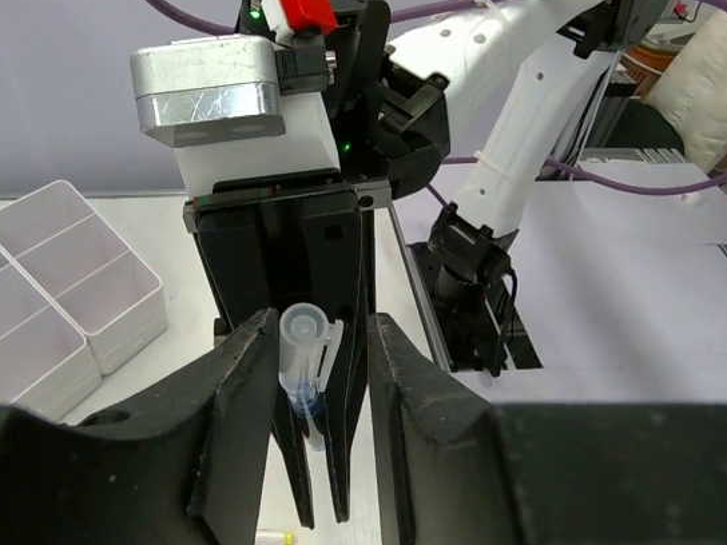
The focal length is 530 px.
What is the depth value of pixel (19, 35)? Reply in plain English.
About 60.6 centimeters from the camera.
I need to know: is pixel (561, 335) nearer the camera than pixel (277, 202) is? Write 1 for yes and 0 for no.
0
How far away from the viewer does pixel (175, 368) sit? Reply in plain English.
Pixel (175, 368) sits about 56.1 centimeters away.
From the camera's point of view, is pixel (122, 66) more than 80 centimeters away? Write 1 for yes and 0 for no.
0
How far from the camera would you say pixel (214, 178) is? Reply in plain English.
Around 19.5 centimeters.
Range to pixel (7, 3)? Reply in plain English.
Depth: 58.0 centimeters.
